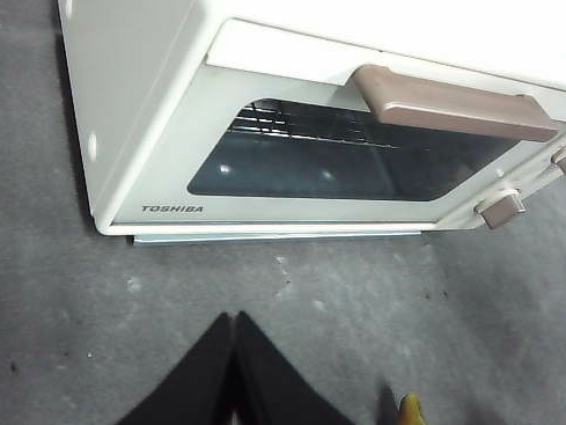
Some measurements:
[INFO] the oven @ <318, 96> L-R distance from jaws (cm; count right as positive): 4
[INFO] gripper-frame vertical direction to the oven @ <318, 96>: up
